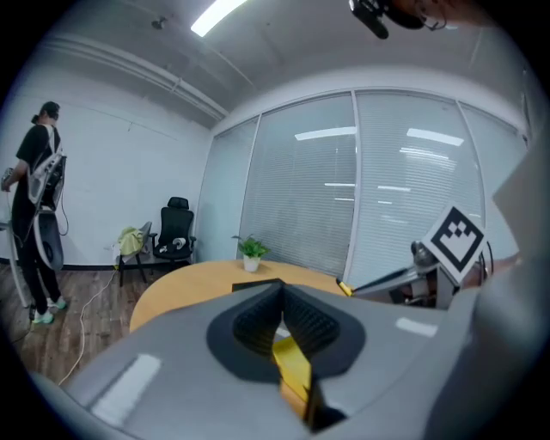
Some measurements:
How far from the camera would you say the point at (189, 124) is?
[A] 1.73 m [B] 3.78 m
A
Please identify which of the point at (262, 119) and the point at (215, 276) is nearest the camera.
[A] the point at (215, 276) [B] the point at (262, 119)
A
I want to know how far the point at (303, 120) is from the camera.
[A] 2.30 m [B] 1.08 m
B
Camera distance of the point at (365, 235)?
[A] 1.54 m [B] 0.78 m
B
